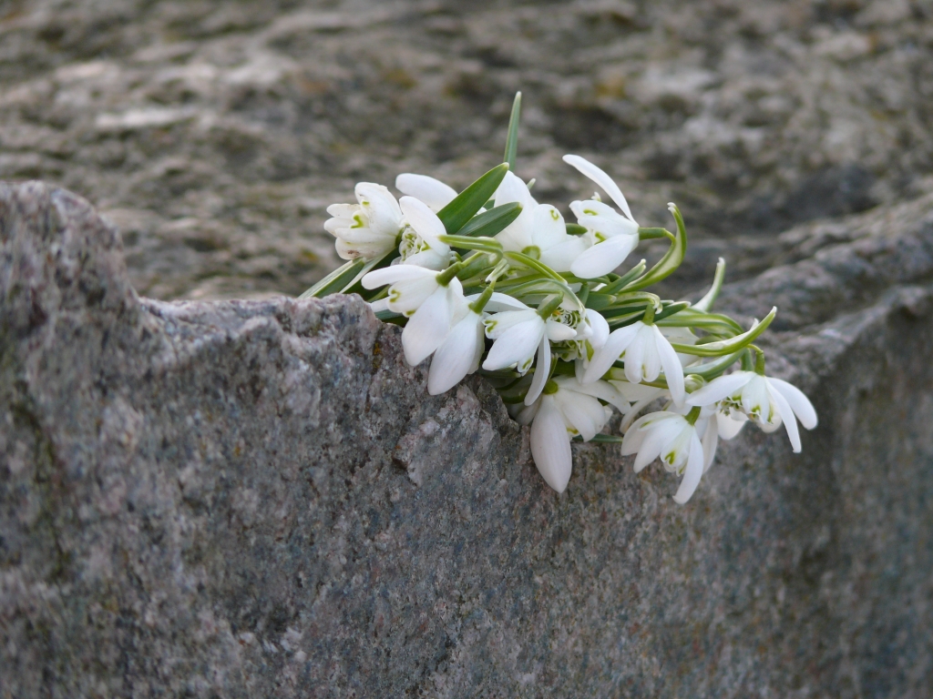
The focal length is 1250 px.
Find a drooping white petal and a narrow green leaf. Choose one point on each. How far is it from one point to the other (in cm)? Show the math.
Drooping white petal: at (551, 445), depth ≈ 27.9 cm
Narrow green leaf: at (730, 342), depth ≈ 28.6 cm
Offset across the image ≈ 4.7 cm
Depth offset = 28.6 - 27.9 = 0.7 cm
Distance = sqrt(offset across the image^2 + depth offset^2) = sqrt(4.7^2 + 0.7^2) = 4.8 cm
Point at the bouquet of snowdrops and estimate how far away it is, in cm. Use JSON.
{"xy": [559, 317], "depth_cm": 27.1}
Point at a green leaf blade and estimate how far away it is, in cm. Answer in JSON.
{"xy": [471, 199], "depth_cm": 27.7}
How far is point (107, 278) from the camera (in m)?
0.229
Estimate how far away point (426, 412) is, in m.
0.271
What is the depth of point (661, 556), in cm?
31.7
